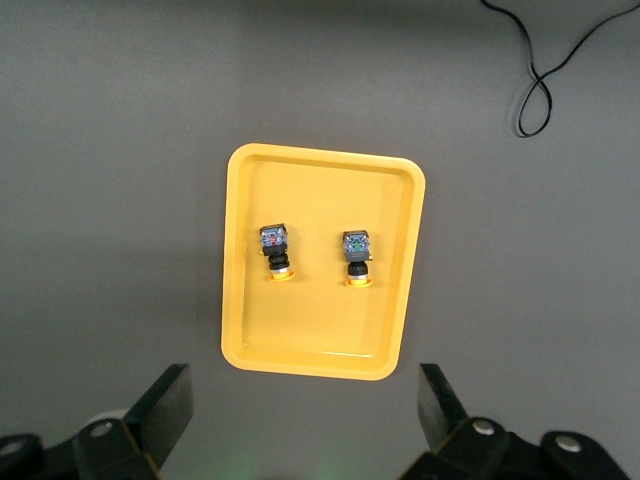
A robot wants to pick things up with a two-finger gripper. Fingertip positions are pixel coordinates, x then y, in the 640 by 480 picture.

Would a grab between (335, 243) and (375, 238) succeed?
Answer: Yes

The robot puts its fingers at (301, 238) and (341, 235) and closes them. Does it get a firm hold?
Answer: No

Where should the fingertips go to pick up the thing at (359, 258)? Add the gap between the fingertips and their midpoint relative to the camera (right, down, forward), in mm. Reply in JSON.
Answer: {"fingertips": [[338, 257], [377, 253]], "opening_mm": 56, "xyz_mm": [51, 21, 558]}

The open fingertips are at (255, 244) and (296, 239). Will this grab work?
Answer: Yes

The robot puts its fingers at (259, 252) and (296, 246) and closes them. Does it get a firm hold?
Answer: Yes

